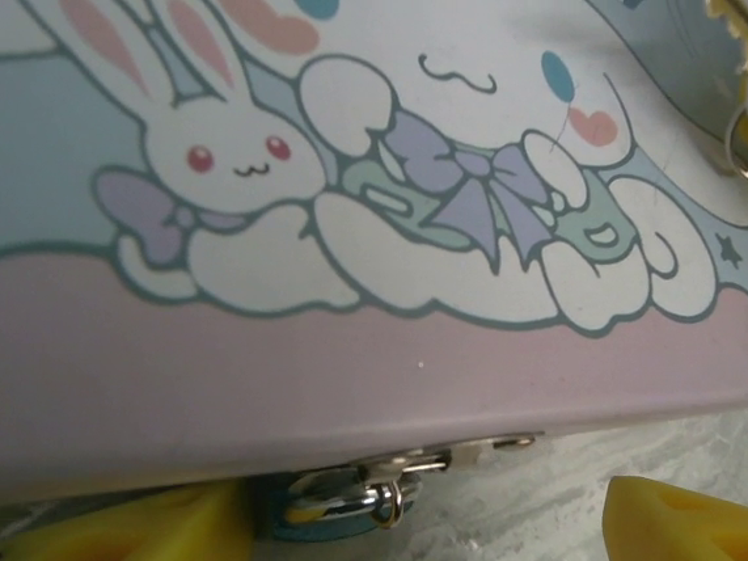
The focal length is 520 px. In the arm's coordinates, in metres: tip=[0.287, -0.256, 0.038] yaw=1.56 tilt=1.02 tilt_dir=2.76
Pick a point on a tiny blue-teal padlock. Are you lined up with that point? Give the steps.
Tiny blue-teal padlock: pixel (322, 507)
Spot straight below the gripper: (380, 510)
Error right in the picture ≈ -0.016 m
Error up in the picture ≈ -0.001 m
Picture right, in the arm's axes = (cos(yaw), sin(yaw)) = (cos(1.56), sin(1.56)) = (0.011, 1.000)
Picture up, in the arm's axes = (-sin(yaw), cos(yaw)) = (-1.000, 0.011)
Move = error right × picture right + error up × picture up = -0.016 × (0.011, 1.000) + (-0.001) × (-1.000, 0.011) = (0.001, -0.016) m
Goal = tip + move = (0.287, -0.256) + (0.001, -0.016) = (0.288, -0.272) m
Distance to move = √(0.001² + (-0.016)²) = 0.016 m
Lined up (within 0.02 m)? 0.016 < 0.02, so yes
